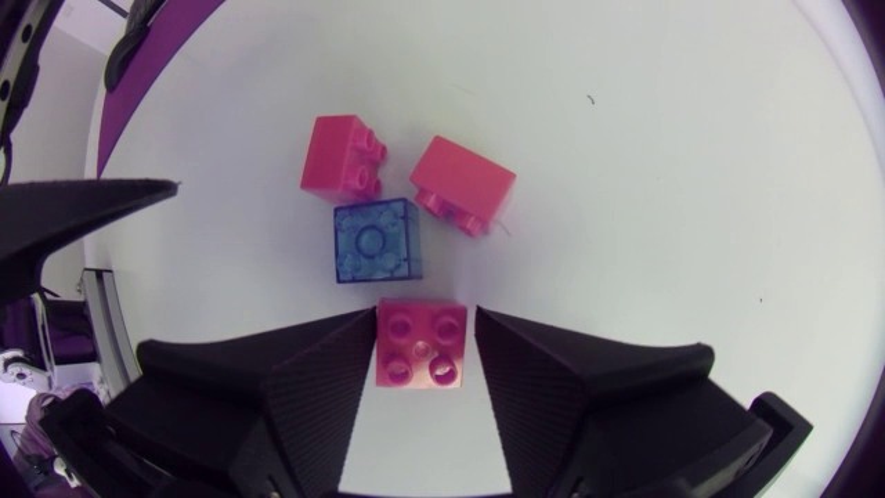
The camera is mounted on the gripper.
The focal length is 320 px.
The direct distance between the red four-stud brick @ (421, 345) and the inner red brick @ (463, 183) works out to 7cm.
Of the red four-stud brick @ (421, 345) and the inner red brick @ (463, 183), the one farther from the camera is the red four-stud brick.
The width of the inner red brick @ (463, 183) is 3cm.
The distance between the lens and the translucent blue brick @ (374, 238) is 12cm.
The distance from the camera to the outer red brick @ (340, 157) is 11cm.
